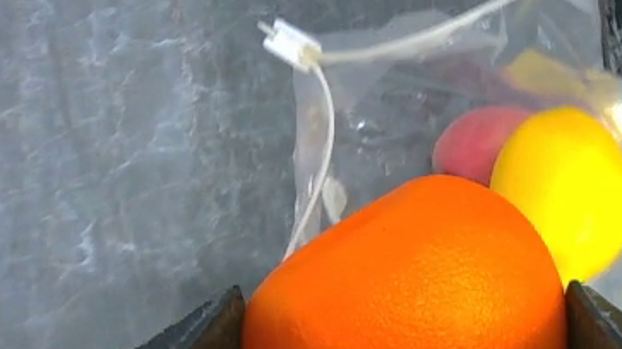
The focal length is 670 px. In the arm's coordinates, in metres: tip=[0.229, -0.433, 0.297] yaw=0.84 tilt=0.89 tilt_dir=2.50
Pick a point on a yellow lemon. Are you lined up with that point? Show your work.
Yellow lemon: at (562, 170)
Where the gripper would land, going straight down: (406, 303)
Offset right in the picture: about 0.051 m
Offset up in the picture: about 0.040 m
Picture right, in the arm's axes = (cos(yaw), sin(yaw)) = (cos(0.84), sin(0.84)) = (0.667, 0.745)
Picture up, in the arm's axes = (-sin(yaw), cos(yaw)) = (-0.745, 0.667)
Move = offset right * picture right + offset up * picture up = 0.051 * (0.667, 0.745) + 0.040 * (-0.745, 0.667) = (0.004, 0.065) m
Goal = tip + move = (0.229, -0.433) + (0.004, 0.065) = (0.233, -0.368) m
Distance to move = sqrt(0.004^2 + 0.065^2) = 0.065 m
Lined up (within 0.02 m)? 0.065 >= 0.02, so no
